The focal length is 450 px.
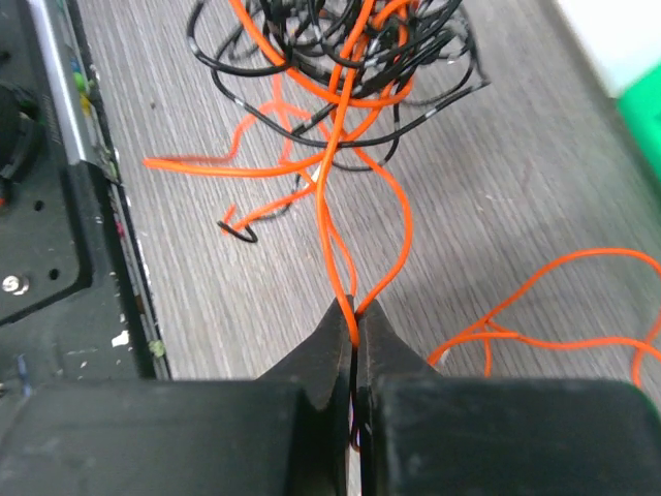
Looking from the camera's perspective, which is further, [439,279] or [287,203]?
[287,203]

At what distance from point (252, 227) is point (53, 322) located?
0.117 m

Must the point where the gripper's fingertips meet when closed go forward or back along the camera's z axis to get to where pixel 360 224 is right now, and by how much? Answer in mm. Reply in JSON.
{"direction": "forward", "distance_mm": 55}

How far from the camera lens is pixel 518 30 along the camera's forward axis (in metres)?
0.199

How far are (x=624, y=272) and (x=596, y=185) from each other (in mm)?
37

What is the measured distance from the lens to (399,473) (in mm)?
30

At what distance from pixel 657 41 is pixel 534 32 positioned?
0.067 metres

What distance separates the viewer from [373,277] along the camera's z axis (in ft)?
0.648

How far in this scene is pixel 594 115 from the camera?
18.3 cm

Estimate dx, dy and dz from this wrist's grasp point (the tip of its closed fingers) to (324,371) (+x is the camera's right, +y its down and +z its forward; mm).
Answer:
(-9, 3, -64)

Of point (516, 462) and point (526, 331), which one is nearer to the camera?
point (516, 462)

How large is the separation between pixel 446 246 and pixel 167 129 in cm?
16.0

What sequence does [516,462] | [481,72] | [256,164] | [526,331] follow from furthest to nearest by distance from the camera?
[256,164], [481,72], [526,331], [516,462]

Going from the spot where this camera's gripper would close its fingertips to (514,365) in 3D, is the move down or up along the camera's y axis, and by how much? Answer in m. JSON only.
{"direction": "down", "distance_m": 0.027}

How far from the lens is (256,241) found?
0.713 feet

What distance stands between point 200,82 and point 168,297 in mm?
115

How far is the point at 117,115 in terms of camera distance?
257 millimetres

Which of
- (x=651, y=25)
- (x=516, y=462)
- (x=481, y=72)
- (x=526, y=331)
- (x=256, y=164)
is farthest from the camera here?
(x=256, y=164)

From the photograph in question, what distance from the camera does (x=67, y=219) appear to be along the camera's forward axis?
24.0 cm

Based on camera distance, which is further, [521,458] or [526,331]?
[526,331]

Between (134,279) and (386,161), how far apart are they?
0.141 meters

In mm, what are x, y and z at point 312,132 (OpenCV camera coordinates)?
(-8, -56, 219)

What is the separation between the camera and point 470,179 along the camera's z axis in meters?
0.193

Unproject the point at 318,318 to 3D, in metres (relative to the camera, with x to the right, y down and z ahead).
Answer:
(-0.005, 0.032, 0.201)

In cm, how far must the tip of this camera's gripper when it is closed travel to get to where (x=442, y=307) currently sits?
5.5

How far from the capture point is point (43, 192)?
248 mm

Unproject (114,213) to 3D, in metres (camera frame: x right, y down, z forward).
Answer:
(-0.115, -0.018, 0.247)
